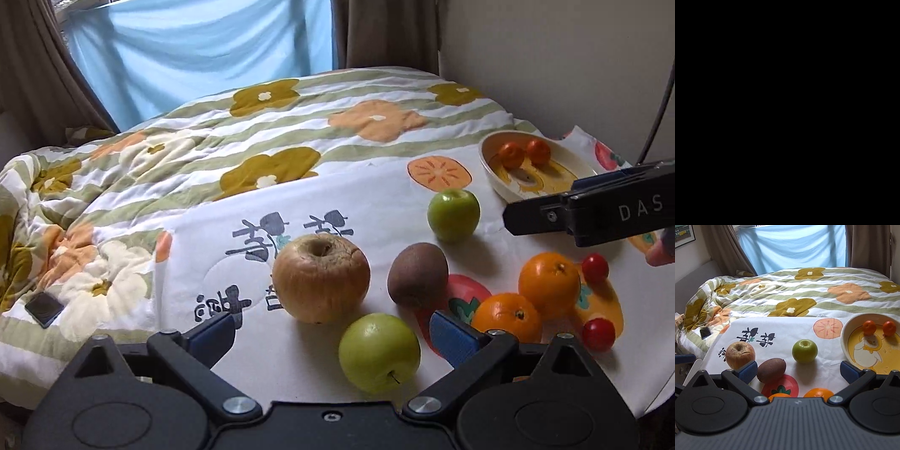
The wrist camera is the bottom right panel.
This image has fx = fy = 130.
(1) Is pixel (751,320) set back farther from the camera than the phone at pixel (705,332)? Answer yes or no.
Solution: no
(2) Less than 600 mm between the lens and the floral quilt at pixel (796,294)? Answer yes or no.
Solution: no
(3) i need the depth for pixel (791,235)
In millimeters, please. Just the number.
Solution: 1165
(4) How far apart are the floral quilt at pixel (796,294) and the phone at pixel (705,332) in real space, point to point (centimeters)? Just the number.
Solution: 71.9
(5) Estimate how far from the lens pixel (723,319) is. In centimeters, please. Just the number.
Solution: 88.7
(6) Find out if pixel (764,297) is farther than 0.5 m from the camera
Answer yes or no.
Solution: yes
